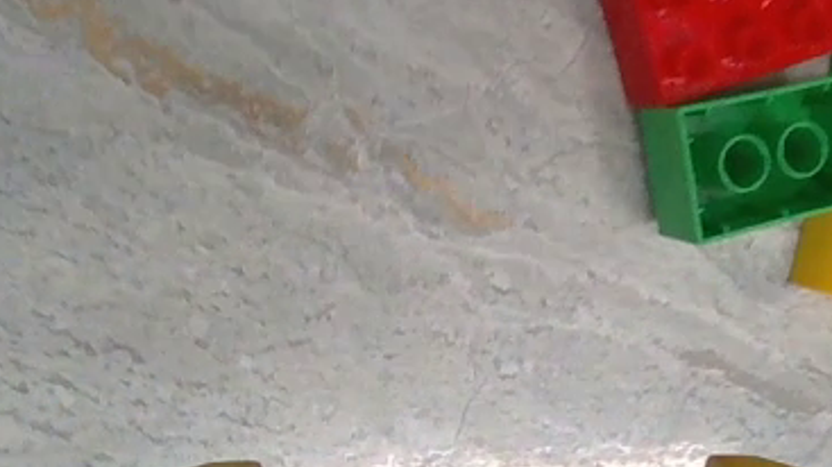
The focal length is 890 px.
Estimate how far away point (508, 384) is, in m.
0.215
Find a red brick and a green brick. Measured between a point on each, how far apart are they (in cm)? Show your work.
Red brick: pixel (742, 5), depth: about 20.4 cm
Green brick: pixel (753, 155), depth: about 20.8 cm
Gap across the image: about 3.5 cm
Depth gap = 20.8 - 20.4 = 0.4 cm
Straight-line distance = sqrt(gap across the image^2 + depth gap^2) = sqrt(3.5^2 + 0.4^2) = 3.5 cm
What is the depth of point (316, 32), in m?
0.198
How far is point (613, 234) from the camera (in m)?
0.220
